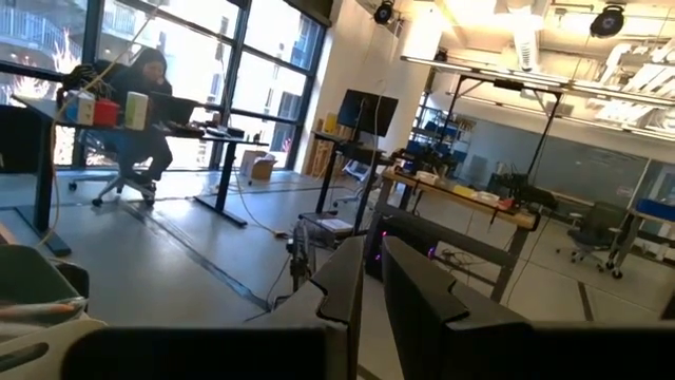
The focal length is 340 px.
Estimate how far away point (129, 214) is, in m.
2.733
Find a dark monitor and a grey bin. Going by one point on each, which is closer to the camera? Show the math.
Dark monitor: at (362, 101), depth ≈ 314.5 cm
Grey bin: at (34, 284), depth ≈ 44.0 cm
Depths: 44.0 < 314.5
Answer: grey bin
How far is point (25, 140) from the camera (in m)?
2.684
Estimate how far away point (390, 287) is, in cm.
9.1
